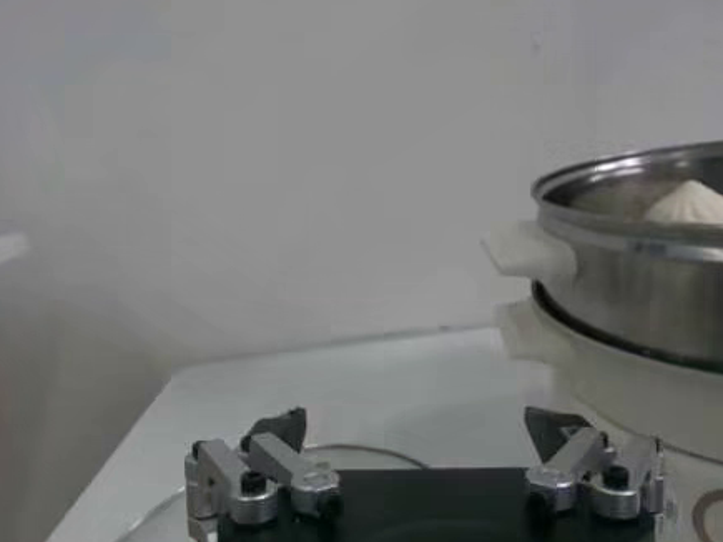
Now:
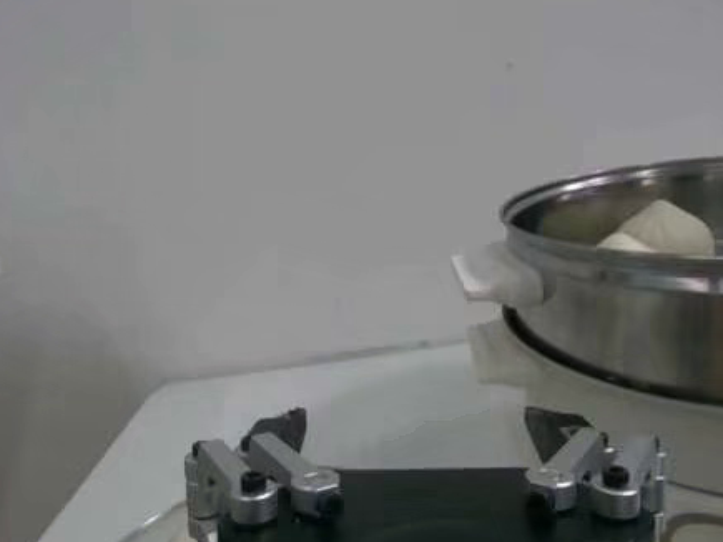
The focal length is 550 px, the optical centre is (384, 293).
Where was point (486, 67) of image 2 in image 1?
[512, 48]
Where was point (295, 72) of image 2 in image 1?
[320, 53]
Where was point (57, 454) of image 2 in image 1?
[81, 432]
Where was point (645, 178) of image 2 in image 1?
[678, 160]
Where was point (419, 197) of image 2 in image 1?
[443, 180]
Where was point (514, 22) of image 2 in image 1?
[542, 3]
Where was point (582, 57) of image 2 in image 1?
[610, 39]
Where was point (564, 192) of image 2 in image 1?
[595, 172]
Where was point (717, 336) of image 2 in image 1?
out of view
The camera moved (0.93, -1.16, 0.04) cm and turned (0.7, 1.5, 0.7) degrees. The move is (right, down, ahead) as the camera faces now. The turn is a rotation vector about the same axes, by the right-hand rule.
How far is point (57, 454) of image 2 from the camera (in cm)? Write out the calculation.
Same point in image 1: (81, 432)
Lens distortion: small
With the camera's turn undone = (81, 432) rotated by (-0.7, -1.5, -0.7) degrees = (63, 445)
Shift in y = 445 - 454 = -9 px, too small to triangulate
Depth by eye ~ 74.6 cm
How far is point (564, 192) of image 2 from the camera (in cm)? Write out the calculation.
Same point in image 1: (595, 172)
Lens distortion: small
With the camera's turn undone = (595, 172) rotated by (-0.7, -1.5, -0.7) degrees = (577, 178)
Shift in y = 178 - 192 = -14 px
Pixels from centre = 178 - 293 = -115 px
Depth = (focal length * move down - pixels from centre * move ahead) / shift = (550 * (-1.16) - (-115) * 0.04) / (-14) = (-638 - (-4.6)) / (-14) = -633.4 / (-14) = 45.2 cm
